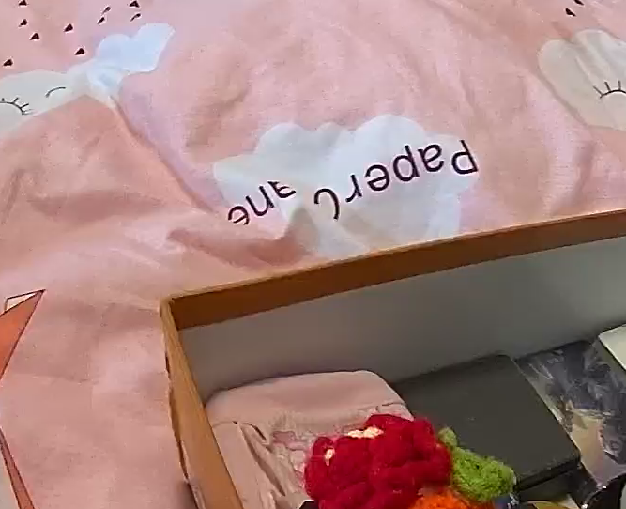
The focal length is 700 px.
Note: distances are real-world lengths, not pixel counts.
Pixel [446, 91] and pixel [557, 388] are 225 millimetres apart.
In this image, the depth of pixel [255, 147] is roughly 464 millimetres.
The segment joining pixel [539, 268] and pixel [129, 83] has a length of 328 millimetres.
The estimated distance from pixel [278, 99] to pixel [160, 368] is 210 millimetres.
